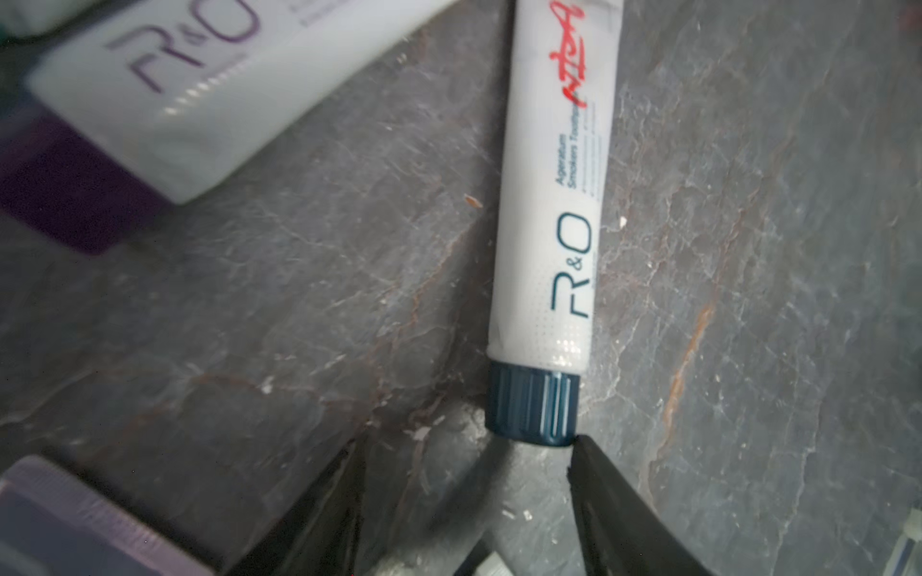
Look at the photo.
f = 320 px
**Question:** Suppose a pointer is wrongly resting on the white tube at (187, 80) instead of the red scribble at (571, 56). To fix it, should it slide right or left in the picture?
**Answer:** right

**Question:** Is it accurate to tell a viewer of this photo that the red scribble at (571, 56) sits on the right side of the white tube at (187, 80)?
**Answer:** yes

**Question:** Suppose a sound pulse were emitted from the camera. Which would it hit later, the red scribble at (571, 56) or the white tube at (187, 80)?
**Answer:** the red scribble

